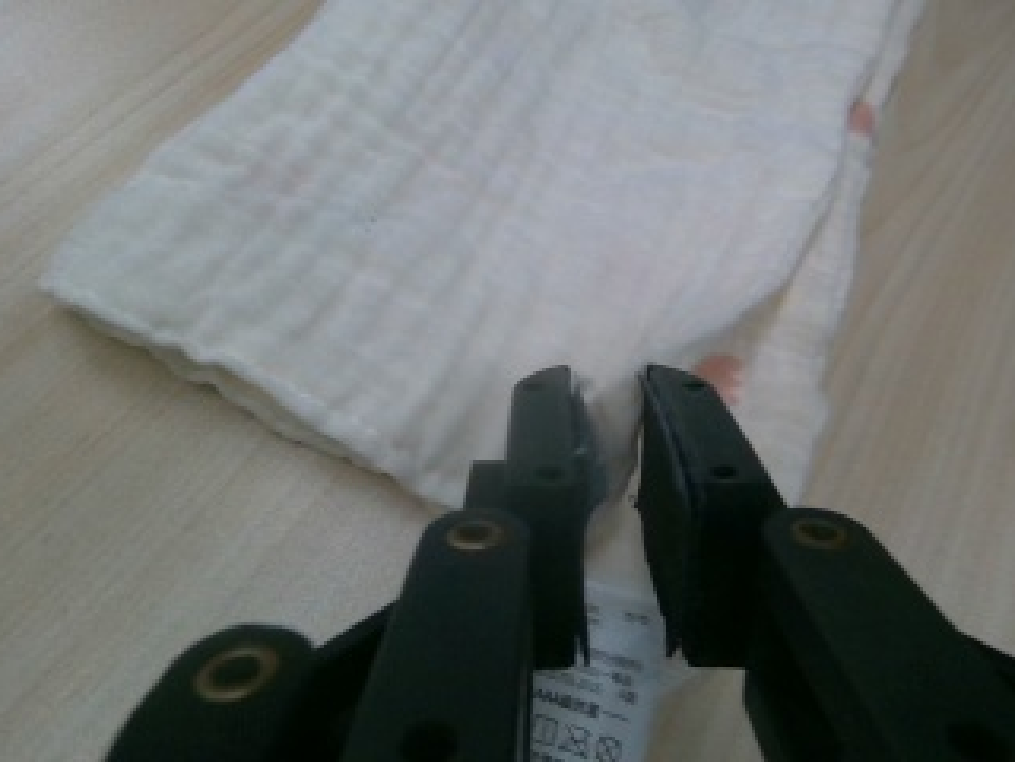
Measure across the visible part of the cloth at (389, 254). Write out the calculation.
True size ~ 16.7 cm
Edge pixels: (58, 254), (854, 254)
Size in the image = 854 - 58 = 796 px
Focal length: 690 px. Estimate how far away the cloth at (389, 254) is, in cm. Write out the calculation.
Distance = focal length * true size / size in the image = 690 * 16.7 / 796 = 14.5 cm
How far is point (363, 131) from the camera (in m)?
0.156
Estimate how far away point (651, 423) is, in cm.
9.2
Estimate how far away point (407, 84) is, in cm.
16.4
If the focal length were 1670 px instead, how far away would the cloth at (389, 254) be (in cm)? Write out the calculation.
Distance = focal length * true size / size in the image = 1670 * 16.7 / 796 = 35.0 cm
